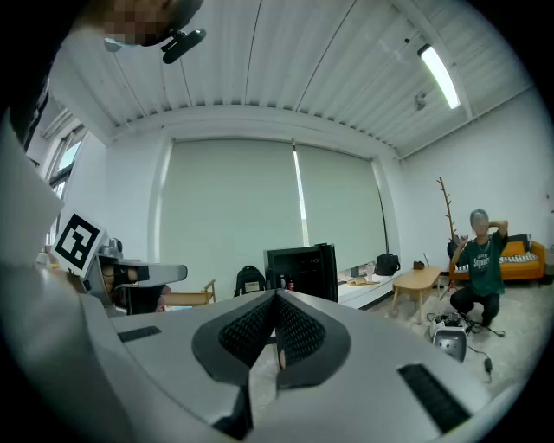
Compute the depth of the surface at x=243, y=194 in camera coordinates. Measure in m. Just the number.
Answer:
1.49
Tell me the distance from the viewpoint to the surface at x=171, y=256. Measure in m. Just the number.
Answer:
1.18
How far into the scene is the surface at x=327, y=112, counting from the camera? Measure in m. Just the number.
Answer:
1.56
Could you figure out which of the surface at x=348, y=163 and the surface at x=355, y=274 is farther away?
Answer:
surface at x=348, y=163
Please determine how far apart the surface at x=171, y=256 and the surface at x=243, y=194 are. Measure in m. Just the number.
Answer:
1.09
Where along the depth axis is the surface at x=306, y=227, counting from the camera? Measure in m. Just the number.
Answer:
1.62
